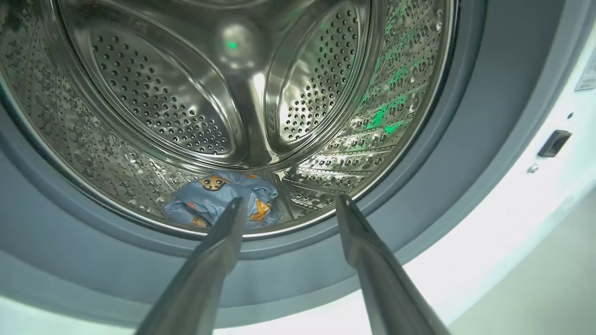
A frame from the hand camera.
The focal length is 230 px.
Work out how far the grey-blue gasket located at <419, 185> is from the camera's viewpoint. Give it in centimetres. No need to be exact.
Depth: 20 centimetres.

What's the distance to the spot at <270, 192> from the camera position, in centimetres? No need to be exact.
Looks like 34 centimetres.

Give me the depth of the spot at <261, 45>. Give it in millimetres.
Its depth is about 356 millimetres.

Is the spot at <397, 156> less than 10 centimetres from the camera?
Nope.

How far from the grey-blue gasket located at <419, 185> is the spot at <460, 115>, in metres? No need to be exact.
approx 0.07 metres

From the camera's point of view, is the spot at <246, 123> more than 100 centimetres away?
Nope.

